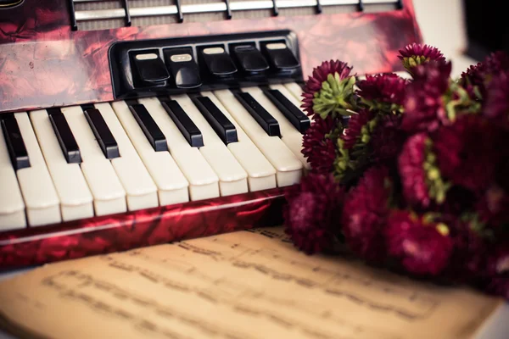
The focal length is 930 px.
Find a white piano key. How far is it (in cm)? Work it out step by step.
Position in the image: (36, 180)
Edges: (22, 112), (46, 224)
Span in pixels = √((46 - 22)² + (224 - 112)²) = 115 px
Real span ≈ 6.3 cm
Distance from the camera = focal length × real span / span in pixels = 930 × 6.3 / 115 = 50.9 cm
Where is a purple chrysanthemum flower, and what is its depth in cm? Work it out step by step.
Position in the image: (367, 214)
Edges: (362, 257), (373, 167)
Span in pixels = √((373 - 362)² + (257 - 167)²) = 91 px
Real span ≈ 4.6 cm
Distance from the camera = focal length × real span / span in pixels = 930 × 4.6 / 91 = 47.0 cm
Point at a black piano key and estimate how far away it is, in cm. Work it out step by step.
Position in the image: (64, 136)
Edges: (52, 108), (76, 163)
Span in pixels = √((76 - 52)² + (163 - 108)²) = 60 px
Real span ≈ 3.6 cm
Distance from the camera = focal length × real span / span in pixels = 930 × 3.6 / 60 = 55.8 cm
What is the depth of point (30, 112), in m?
0.601
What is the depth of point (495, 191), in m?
0.452
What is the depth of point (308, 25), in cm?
67.6
